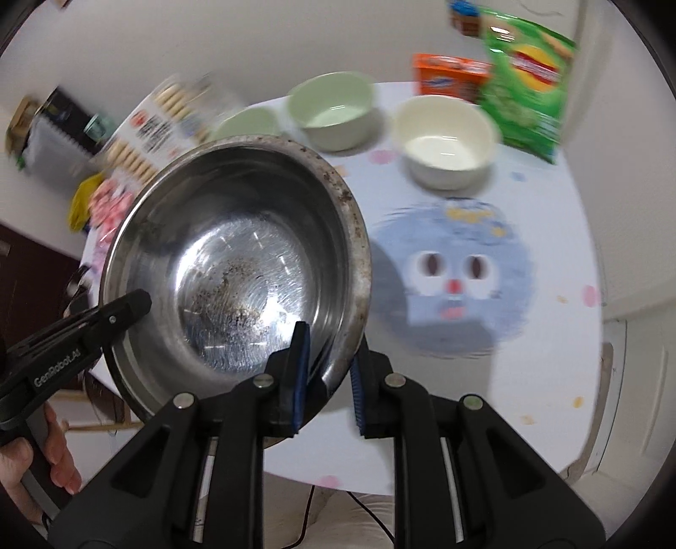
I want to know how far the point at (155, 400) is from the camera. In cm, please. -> 12.6 centimetres.
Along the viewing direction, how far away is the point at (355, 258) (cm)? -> 10.6 centimetres.
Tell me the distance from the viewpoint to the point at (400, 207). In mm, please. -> 262 millimetres.
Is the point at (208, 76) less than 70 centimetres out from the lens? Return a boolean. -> True
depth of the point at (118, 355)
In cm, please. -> 12.8 centimetres.
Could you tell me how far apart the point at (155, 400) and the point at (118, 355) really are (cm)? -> 4.1 centimetres.
